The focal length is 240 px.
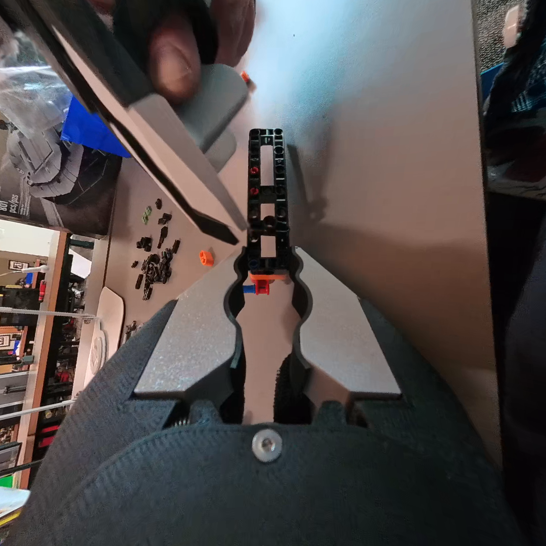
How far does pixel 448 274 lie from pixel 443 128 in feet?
0.208

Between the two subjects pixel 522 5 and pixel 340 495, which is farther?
pixel 522 5

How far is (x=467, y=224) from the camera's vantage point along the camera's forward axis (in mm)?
96

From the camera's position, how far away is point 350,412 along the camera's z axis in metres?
0.063

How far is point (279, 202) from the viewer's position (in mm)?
144

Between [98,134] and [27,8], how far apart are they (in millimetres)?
378

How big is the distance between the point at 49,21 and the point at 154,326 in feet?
0.389

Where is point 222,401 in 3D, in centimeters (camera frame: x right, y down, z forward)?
(-1.6, 3.9, 7.4)

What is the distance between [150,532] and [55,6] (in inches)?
5.74

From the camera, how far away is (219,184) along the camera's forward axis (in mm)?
110

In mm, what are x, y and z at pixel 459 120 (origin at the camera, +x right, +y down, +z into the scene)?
(77, -63, 103)

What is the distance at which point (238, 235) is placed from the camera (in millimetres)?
195

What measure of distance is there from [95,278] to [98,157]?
26.2 centimetres

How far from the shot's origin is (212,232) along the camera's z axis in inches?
6.02

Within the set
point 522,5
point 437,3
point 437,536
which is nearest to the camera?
point 437,536

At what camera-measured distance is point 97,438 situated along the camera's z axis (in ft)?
0.173

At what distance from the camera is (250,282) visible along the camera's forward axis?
182 mm

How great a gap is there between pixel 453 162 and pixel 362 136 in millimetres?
49

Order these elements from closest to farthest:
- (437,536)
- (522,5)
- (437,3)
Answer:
(437,536), (522,5), (437,3)

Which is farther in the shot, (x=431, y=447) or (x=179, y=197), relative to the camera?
(x=179, y=197)

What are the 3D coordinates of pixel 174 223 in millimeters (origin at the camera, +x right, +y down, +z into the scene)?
(-119, -60, 291)

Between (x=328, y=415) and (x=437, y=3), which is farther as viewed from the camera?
(x=437, y=3)

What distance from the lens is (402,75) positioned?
122mm
